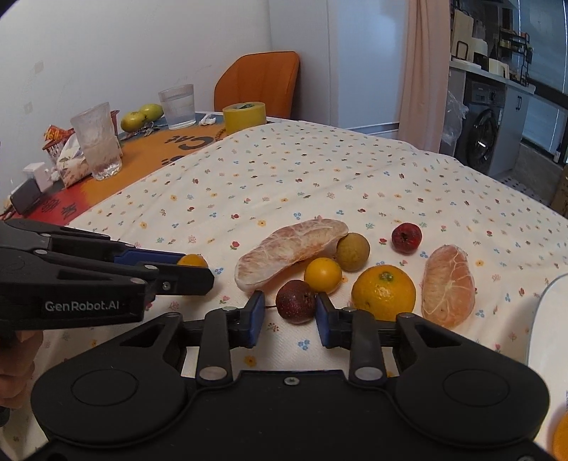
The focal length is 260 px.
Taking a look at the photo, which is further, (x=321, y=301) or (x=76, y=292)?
(x=321, y=301)

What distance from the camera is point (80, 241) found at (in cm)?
13.0

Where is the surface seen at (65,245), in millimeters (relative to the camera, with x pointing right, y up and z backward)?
(-141, -7, -119)

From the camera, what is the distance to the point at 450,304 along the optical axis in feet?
0.47

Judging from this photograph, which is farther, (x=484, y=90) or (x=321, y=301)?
(x=484, y=90)

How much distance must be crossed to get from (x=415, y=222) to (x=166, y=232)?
238mm

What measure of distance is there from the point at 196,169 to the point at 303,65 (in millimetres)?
837

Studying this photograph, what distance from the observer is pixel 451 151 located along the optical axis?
122.4 cm

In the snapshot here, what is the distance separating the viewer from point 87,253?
0.14 metres

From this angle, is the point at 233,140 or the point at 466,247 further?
the point at 233,140

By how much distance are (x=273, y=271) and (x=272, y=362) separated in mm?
59

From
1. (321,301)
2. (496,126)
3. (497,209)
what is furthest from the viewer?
(496,126)

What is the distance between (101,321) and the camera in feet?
0.27

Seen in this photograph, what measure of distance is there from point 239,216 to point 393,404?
0.742ft

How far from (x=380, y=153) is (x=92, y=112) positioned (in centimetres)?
46.2

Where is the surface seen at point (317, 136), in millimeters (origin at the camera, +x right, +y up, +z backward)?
(42, 162, -415)

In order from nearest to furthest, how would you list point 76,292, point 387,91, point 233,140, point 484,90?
1. point 76,292
2. point 233,140
3. point 387,91
4. point 484,90

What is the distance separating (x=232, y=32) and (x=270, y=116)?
0.53m

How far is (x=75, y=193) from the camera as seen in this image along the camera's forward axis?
345mm

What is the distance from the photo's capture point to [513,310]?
0.14 meters

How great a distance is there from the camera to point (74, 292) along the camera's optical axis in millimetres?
71

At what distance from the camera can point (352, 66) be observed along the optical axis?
0.76 m

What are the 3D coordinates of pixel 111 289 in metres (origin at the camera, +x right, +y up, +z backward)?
(-0.071, -0.022, -0.086)
